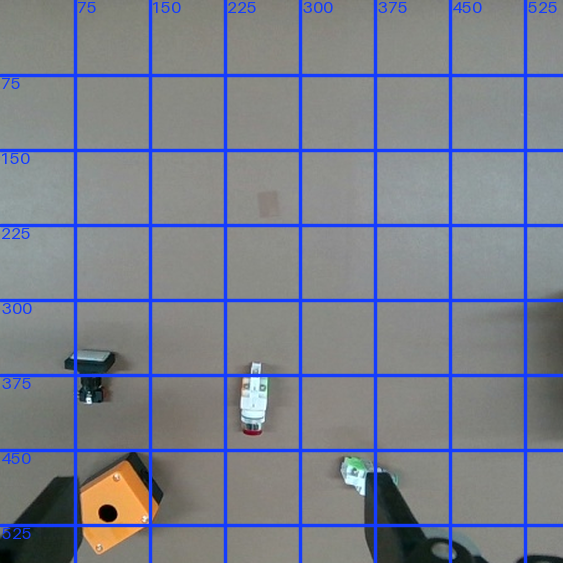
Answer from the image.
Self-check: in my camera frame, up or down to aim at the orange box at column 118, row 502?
Down, in its own frame.
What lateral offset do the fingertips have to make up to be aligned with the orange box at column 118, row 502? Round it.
It comes to 14 cm left.
